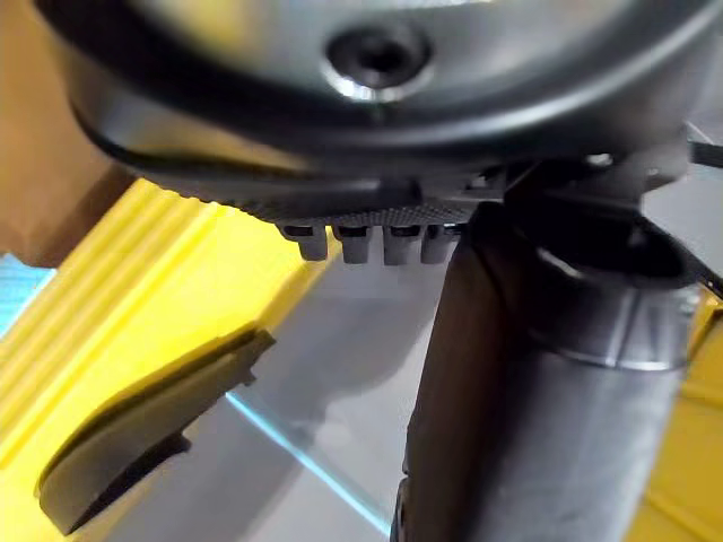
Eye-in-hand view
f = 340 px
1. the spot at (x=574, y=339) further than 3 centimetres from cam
Yes.
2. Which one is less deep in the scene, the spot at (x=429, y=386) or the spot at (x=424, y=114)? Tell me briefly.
The spot at (x=424, y=114) is nearer.
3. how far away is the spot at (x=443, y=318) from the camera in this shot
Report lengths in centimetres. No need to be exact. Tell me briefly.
Looks like 7 centimetres.
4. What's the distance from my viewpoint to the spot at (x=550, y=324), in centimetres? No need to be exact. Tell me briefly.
Roughly 4 centimetres.
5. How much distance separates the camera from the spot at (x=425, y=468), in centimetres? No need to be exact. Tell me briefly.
I'd say 7 centimetres.
